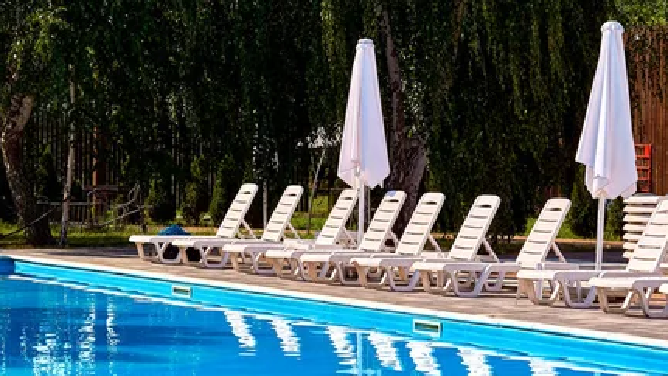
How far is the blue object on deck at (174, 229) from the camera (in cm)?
1850.0
